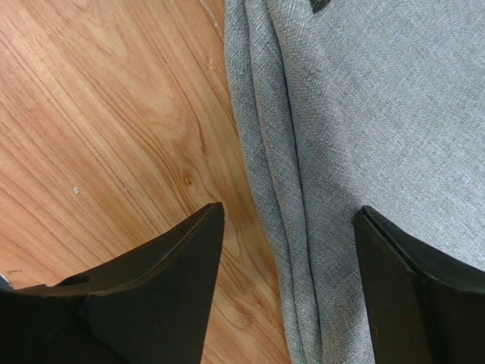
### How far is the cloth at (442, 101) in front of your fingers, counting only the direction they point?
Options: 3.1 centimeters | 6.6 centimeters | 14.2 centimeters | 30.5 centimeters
6.6 centimeters

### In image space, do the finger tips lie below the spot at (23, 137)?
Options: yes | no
yes

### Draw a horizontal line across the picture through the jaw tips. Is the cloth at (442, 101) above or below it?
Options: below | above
above

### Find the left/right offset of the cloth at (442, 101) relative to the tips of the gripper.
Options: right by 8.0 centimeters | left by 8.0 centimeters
right by 8.0 centimeters

